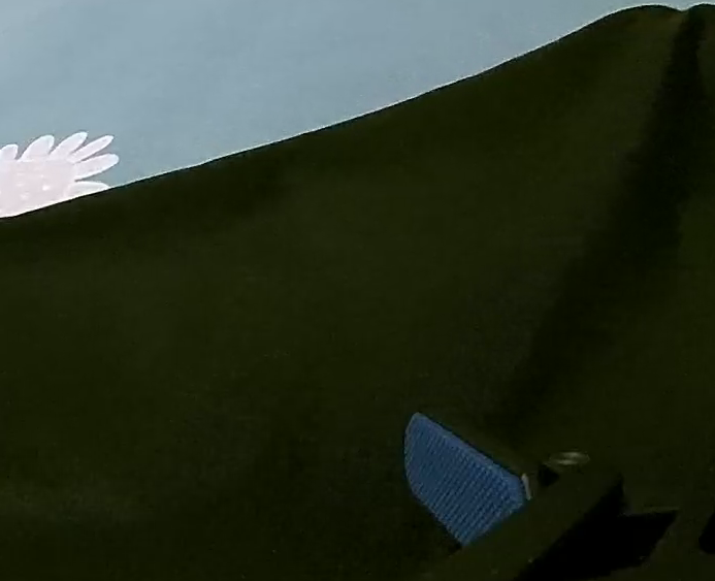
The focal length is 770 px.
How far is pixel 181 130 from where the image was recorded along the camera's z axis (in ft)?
1.26

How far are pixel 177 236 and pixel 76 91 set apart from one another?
0.23 metres

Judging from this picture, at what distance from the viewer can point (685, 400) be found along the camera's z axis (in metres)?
0.19

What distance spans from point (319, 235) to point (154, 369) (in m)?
0.07

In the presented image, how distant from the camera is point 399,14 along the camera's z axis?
1.364ft

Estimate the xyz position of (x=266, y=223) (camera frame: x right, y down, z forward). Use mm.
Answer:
(-34, -25, 287)

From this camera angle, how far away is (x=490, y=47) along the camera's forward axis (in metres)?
0.36

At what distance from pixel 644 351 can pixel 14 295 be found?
9.41 inches

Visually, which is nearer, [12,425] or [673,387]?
[673,387]

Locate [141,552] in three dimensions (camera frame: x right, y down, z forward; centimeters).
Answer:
(-5.6, 7.3, 19.8)

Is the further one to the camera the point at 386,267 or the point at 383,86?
the point at 383,86

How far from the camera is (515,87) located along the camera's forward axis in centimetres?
29.7

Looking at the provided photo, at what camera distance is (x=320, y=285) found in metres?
0.26

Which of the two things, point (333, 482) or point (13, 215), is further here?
point (13, 215)

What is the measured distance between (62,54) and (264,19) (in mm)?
176

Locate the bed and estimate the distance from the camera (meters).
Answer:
(189, 8), 0.518 meters

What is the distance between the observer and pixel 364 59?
15.13 inches

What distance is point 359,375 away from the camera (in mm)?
227
